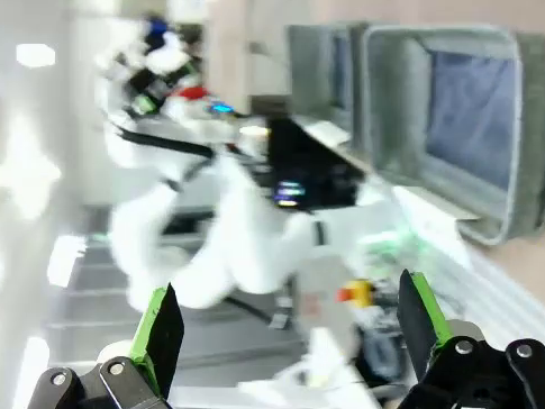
closer one (point (398, 226), point (3, 93)) = point (398, 226)
closer one (point (451, 330), point (6, 158)) = point (451, 330)
closer one (point (61, 350), point (360, 283)) = point (360, 283)
distance between point (6, 158) and point (360, 283) = 3.04 m
point (0, 38) camera distance = 2.65 m
distance point (451, 330) to point (398, 226) = 0.85 m
